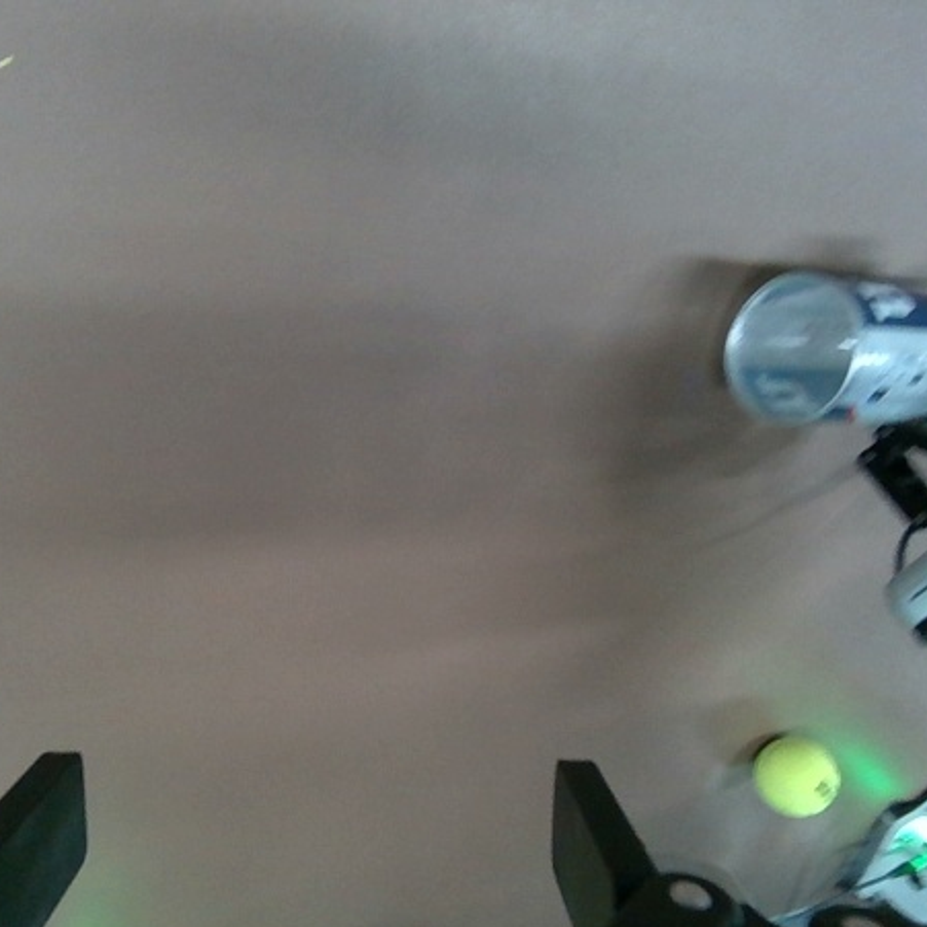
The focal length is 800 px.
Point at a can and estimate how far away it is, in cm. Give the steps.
Pixel: (823, 348)
Edges: (861, 422), (865, 280)
Apparent span = √((865 − 861)² + (422 − 280)²) = 142 px
True span ≈ 7.2 cm
Depth = focal length × true span / apparent span = 800 × 7.2 / 142 = 40.6 cm
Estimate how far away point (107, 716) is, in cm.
44.9
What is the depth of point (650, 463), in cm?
48.9
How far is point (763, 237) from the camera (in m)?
0.43
